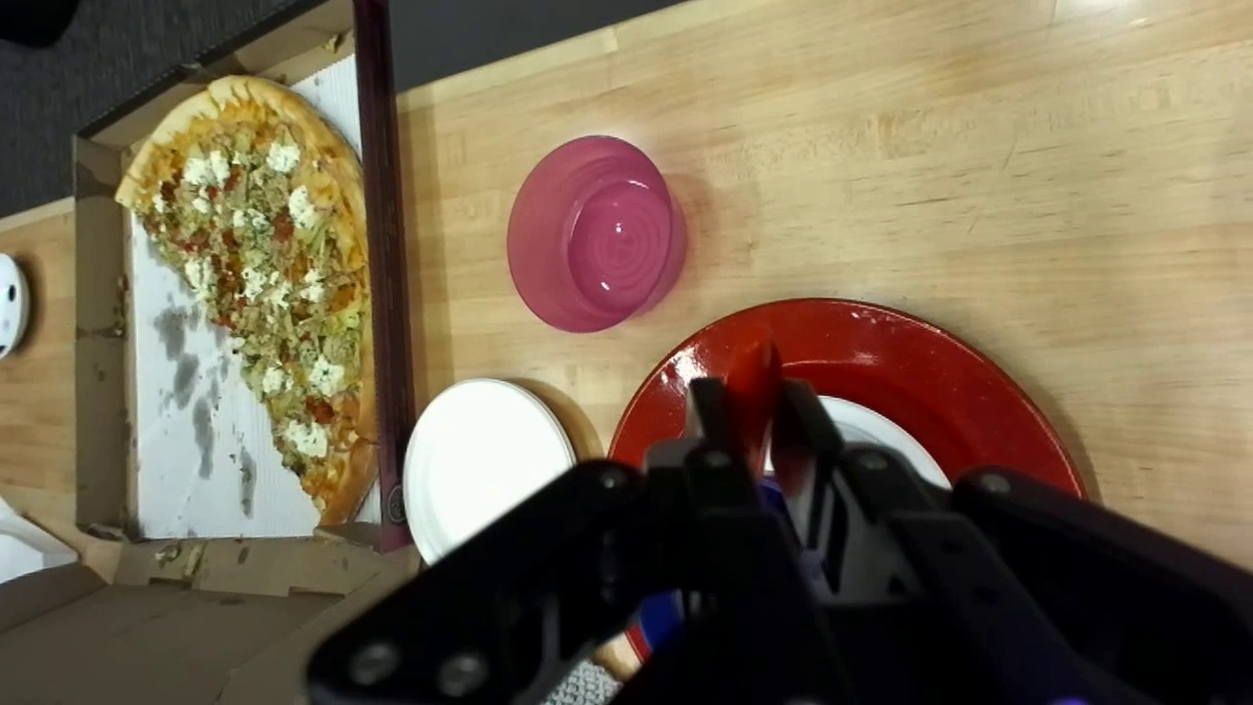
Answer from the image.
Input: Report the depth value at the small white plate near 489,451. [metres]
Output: approx. 0.517 m
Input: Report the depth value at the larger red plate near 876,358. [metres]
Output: approx. 0.372 m
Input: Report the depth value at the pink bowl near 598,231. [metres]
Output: approx. 0.472 m
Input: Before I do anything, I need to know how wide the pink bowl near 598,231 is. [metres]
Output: approx. 0.112 m
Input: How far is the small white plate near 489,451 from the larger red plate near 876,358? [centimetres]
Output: approx. 27.9 cm
